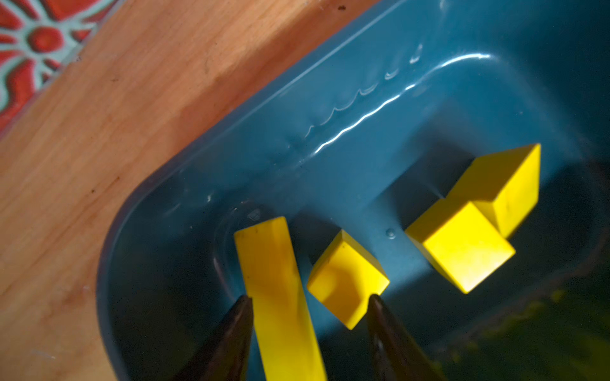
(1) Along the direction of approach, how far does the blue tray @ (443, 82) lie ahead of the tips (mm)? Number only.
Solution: 78
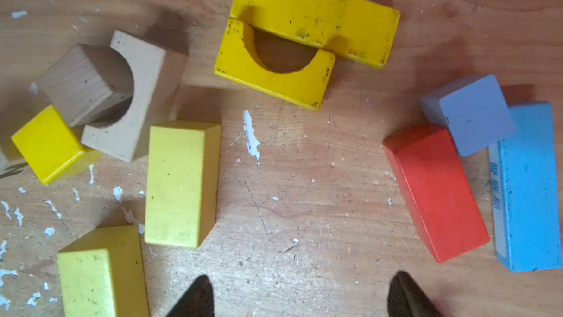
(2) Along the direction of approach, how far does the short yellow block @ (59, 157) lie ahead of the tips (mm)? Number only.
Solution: 74
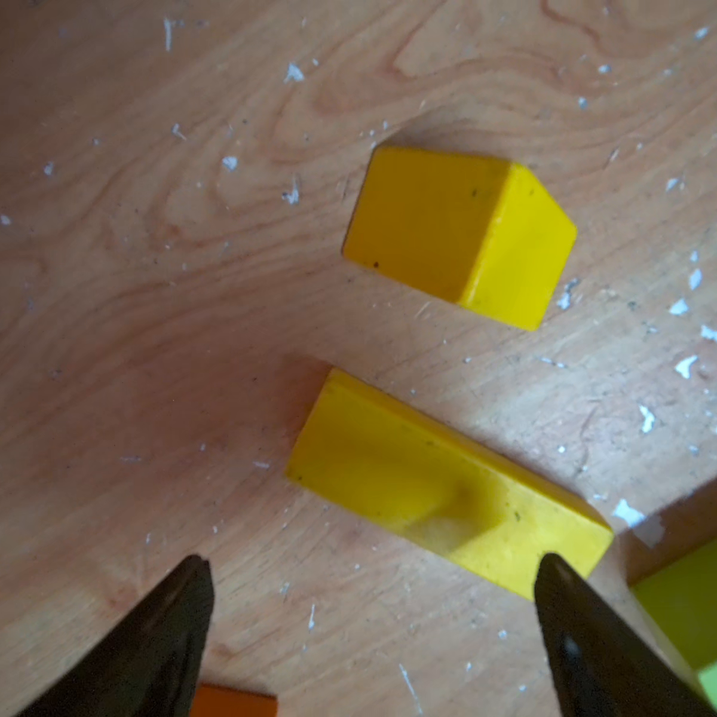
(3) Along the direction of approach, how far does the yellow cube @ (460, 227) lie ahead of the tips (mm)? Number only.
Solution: 26
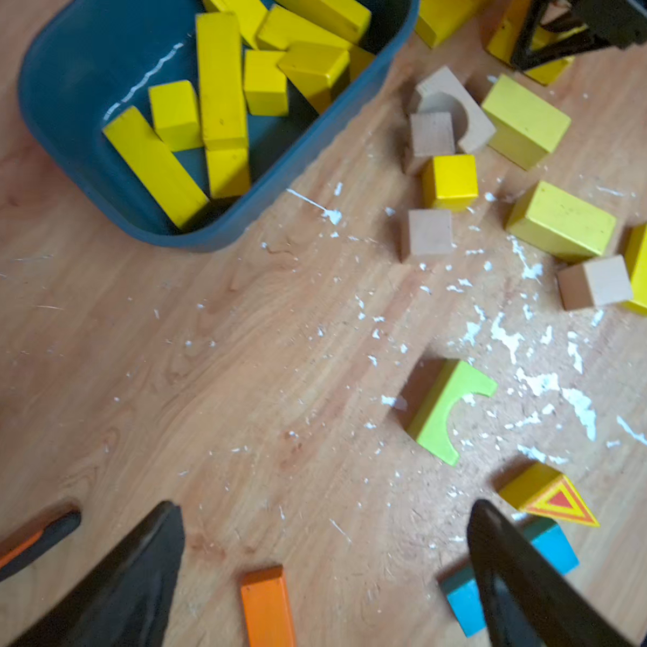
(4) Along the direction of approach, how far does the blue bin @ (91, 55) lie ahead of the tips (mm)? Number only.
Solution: 232
